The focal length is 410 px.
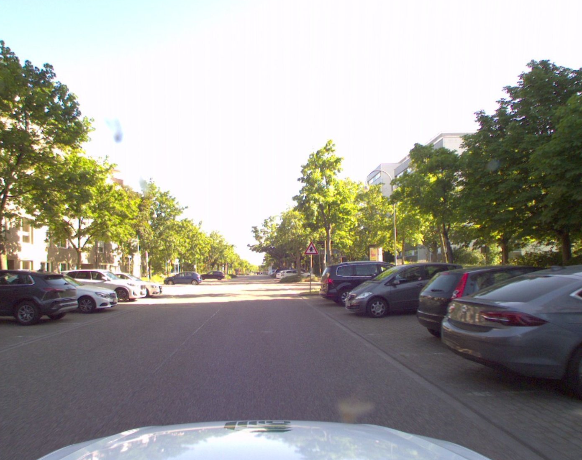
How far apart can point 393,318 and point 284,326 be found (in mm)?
3385

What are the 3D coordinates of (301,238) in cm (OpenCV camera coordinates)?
(87, 105, 4607)

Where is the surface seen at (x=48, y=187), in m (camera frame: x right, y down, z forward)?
(-10.72, -1.86, 17.03)

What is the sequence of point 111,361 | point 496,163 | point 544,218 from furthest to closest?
point 496,163, point 544,218, point 111,361

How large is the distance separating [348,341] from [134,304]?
13.0 m

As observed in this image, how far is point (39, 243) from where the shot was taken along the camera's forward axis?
3116cm

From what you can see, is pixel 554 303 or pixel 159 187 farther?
pixel 159 187

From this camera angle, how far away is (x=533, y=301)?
487cm

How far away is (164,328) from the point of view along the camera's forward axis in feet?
34.1

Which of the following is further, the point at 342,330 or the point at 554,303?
the point at 342,330

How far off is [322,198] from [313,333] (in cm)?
1601

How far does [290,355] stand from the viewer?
7.10 m

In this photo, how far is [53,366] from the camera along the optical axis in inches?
244

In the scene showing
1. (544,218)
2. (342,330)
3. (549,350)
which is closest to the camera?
(549,350)

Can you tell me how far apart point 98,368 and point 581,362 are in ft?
20.9

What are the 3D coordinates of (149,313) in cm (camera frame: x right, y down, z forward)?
(-531, 304, 1433)

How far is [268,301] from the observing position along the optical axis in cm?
1973

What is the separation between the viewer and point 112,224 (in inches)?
996

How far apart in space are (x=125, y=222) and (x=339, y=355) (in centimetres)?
2525

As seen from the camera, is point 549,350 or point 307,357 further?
point 307,357

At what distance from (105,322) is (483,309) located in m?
10.7

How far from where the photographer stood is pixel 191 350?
291 inches

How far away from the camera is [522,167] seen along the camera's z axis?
63.0ft
